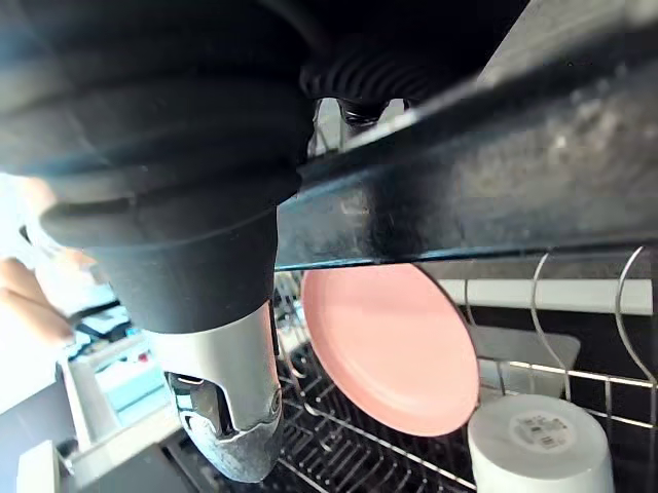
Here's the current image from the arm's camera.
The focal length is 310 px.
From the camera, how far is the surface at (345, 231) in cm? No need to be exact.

8 centimeters

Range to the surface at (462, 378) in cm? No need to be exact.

25 centimeters

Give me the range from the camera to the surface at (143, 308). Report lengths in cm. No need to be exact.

6 centimeters

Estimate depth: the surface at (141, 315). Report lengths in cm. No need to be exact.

6 centimeters

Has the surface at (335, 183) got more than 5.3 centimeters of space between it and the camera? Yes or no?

yes

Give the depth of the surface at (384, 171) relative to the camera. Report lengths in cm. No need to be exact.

6 centimeters

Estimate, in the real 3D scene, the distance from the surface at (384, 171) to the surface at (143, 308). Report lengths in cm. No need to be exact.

5 centimeters

